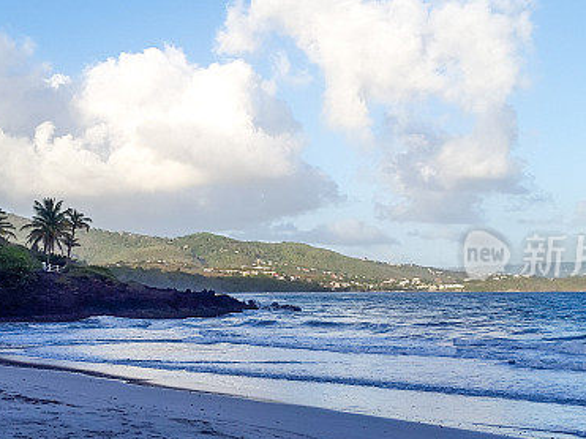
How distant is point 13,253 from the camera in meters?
52.9

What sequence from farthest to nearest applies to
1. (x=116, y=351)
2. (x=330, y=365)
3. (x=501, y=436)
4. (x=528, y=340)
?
(x=528, y=340) → (x=116, y=351) → (x=330, y=365) → (x=501, y=436)

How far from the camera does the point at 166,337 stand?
38996mm

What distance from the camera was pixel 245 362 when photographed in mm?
24535

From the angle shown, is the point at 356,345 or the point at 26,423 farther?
the point at 356,345

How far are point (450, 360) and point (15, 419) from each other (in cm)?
1904

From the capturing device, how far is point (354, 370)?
21893mm

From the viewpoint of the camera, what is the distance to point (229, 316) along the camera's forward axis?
228ft

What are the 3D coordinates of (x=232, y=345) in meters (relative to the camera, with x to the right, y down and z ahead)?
(-2.83, 5.89, 33.44)

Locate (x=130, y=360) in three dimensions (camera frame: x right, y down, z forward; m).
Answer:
(-5.57, 4.86, 24.02)

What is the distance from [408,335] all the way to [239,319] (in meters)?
24.9

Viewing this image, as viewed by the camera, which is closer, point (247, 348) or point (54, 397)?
point (54, 397)

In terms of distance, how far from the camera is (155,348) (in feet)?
100

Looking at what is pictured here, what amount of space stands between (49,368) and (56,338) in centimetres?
1580

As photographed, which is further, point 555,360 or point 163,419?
point 555,360

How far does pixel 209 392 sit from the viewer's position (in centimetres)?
1570

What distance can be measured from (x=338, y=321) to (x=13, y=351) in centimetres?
3539

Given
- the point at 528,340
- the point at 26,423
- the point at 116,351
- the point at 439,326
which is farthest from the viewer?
the point at 439,326

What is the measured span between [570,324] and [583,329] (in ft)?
21.6

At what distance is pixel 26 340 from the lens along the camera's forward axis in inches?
1292

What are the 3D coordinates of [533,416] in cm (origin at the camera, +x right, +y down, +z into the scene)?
(449, 377, 1442)

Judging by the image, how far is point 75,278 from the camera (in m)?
63.0

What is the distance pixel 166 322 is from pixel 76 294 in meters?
8.82
